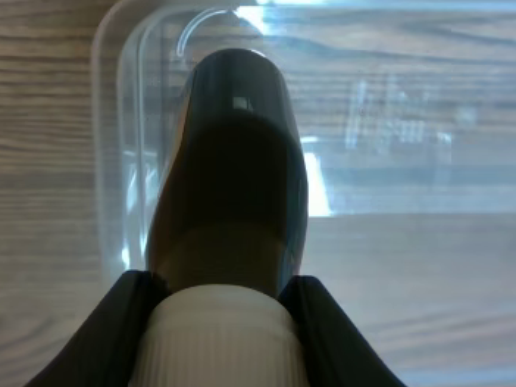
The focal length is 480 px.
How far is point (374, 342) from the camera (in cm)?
28.7
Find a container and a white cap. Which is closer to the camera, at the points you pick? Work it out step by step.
Container: pixel (488, 94), depth ≈ 23.4 cm
White cap: pixel (221, 345), depth ≈ 6.7 cm
Comparison: 6.7 < 23.4
Closer to the camera: white cap
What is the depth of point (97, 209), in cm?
24.7
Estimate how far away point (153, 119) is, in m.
0.231
